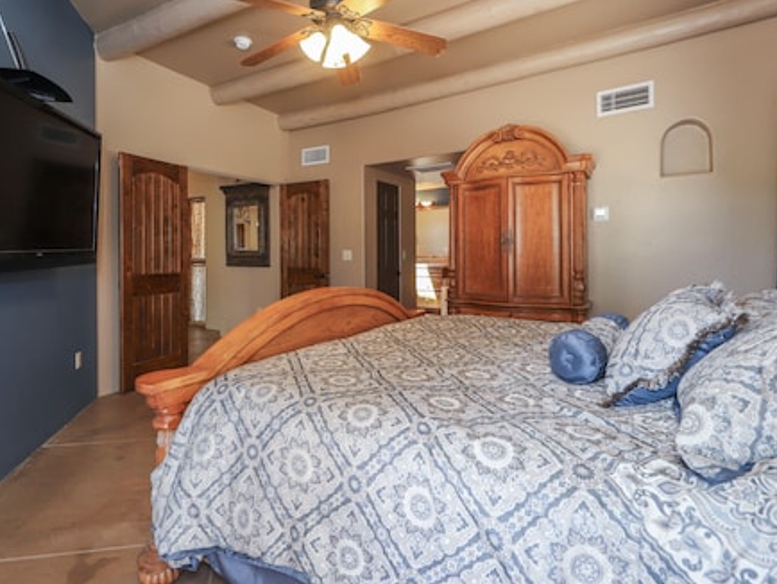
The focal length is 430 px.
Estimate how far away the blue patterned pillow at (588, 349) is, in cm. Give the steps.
Edges: (552, 373), (628, 320)
True span ≈ 31.0 cm
Span in pixels = √((628 − 552)² + (373 − 320)²) = 93 px
Distance = focal length × true span / span in pixels = 430 × 31.0 / 93 = 143.3 cm
